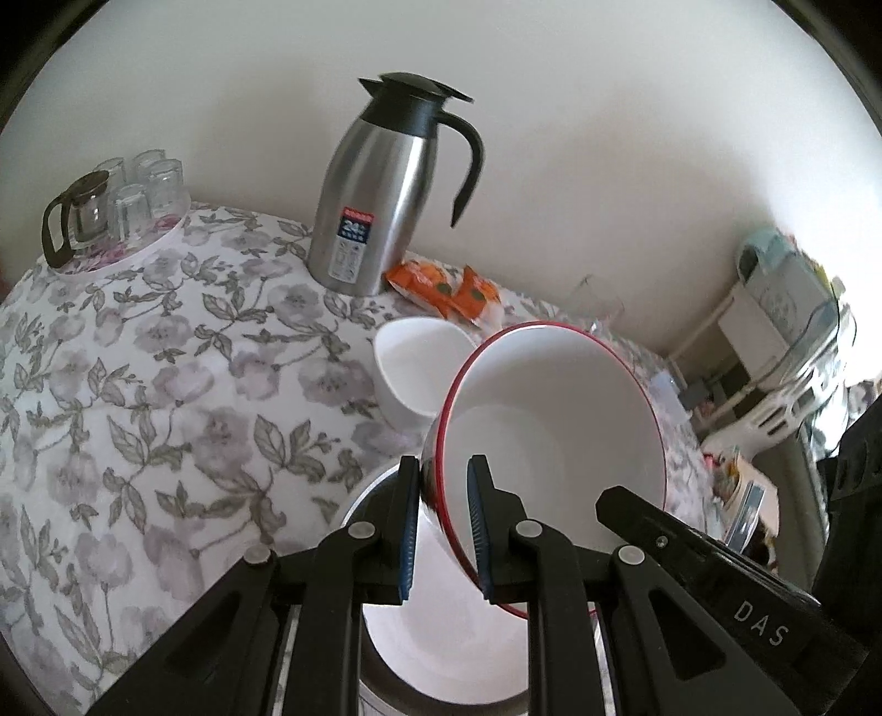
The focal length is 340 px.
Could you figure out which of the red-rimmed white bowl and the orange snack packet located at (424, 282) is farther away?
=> the orange snack packet
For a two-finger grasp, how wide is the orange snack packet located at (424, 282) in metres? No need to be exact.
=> 0.08 m
